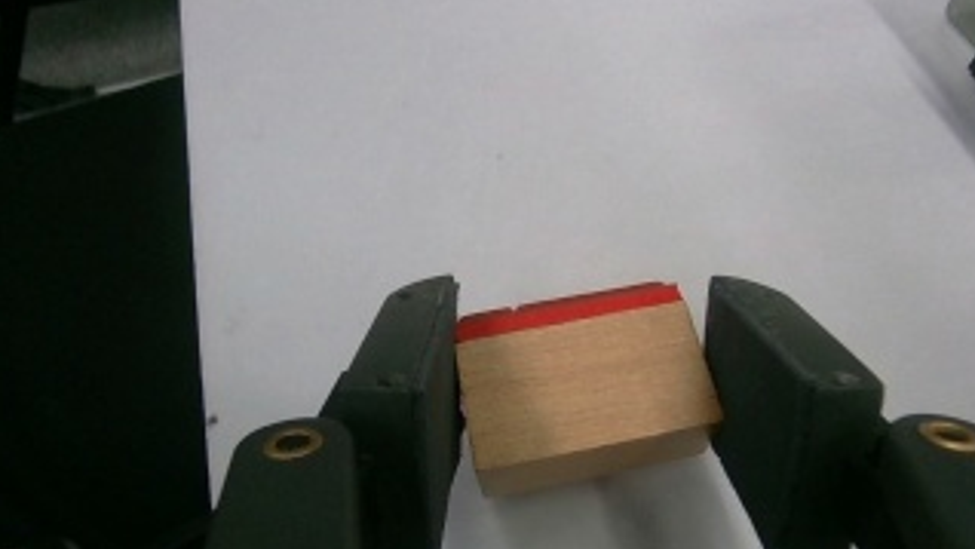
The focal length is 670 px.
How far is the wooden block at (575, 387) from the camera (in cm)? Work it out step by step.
True size ≈ 3.4 cm
Edges: (467, 409), (704, 362)
Apparent size = √((704 − 467)² + (409 − 362)²) = 242 px
Distance = focal length × true size ÷ apparent size = 670 × 3.4 ÷ 242 = 9.4 cm
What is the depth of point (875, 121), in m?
0.152
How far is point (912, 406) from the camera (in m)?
0.119
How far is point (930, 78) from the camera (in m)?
0.158
